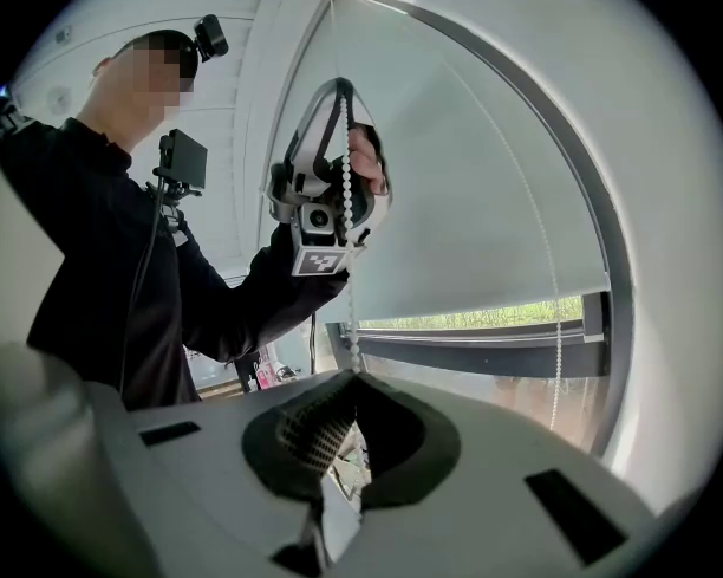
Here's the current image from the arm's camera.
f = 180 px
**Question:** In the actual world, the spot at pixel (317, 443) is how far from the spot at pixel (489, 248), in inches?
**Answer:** That's roughly 13.1 inches.

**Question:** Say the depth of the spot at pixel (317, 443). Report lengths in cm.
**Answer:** I'd estimate 7.1 centimetres.

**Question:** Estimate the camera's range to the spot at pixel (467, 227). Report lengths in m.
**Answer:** About 0.281 metres from the camera.

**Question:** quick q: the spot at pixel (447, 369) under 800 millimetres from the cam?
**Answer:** yes

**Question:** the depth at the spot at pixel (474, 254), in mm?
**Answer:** About 283 millimetres.

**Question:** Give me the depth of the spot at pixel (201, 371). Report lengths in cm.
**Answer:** Roughly 294.4 centimetres from the viewpoint.

